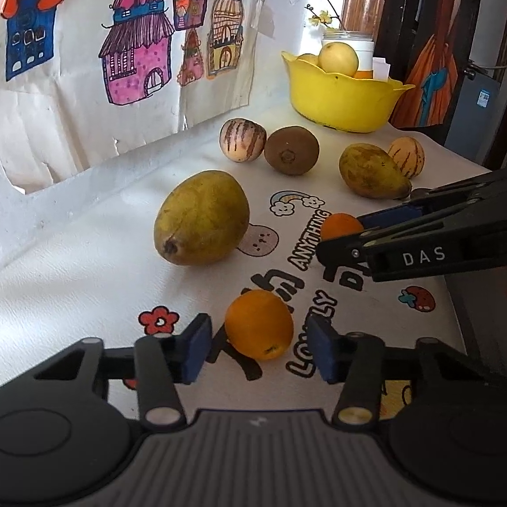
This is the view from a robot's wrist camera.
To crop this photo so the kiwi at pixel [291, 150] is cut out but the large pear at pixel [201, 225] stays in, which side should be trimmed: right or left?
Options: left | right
right

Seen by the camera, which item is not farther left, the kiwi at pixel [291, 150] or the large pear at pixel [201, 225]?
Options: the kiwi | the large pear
the kiwi

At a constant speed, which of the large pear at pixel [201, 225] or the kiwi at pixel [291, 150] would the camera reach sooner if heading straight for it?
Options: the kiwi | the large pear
the large pear

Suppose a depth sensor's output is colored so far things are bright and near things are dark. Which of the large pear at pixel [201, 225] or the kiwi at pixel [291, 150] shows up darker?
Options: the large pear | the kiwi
the large pear

